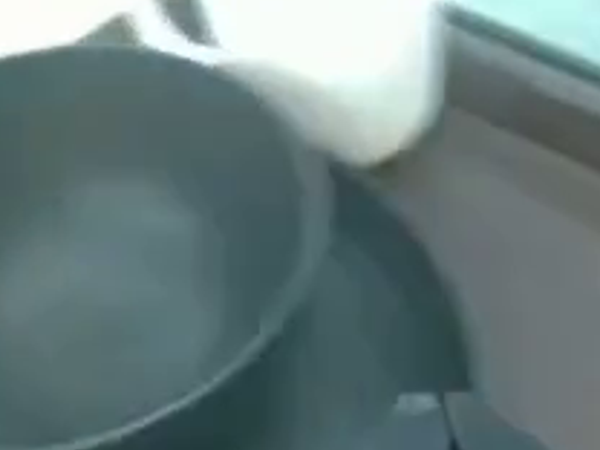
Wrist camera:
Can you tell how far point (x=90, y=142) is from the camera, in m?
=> Around 0.313 metres.
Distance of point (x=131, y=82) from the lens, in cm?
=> Around 30.7 centimetres.
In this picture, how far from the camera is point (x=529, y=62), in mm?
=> Around 381 millimetres.
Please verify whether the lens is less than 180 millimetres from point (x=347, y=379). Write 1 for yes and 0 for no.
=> 0
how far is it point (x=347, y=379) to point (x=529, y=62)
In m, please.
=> Around 0.159 metres.
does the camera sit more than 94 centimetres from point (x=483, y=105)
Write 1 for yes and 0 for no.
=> 0
